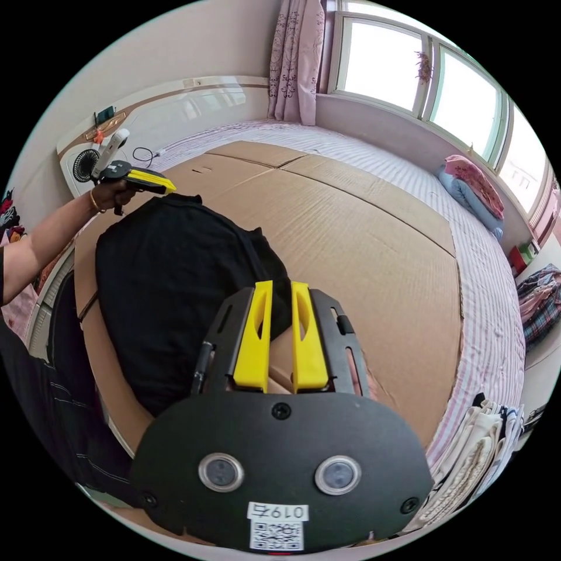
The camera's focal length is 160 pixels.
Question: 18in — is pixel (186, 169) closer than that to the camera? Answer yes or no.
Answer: no

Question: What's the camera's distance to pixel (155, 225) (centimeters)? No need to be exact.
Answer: 40

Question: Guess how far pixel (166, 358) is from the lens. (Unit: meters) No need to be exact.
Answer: 0.21

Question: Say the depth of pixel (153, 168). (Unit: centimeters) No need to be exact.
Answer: 79

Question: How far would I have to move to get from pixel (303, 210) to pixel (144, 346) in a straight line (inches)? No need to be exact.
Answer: 20

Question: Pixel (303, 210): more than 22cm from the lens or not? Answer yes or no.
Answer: yes

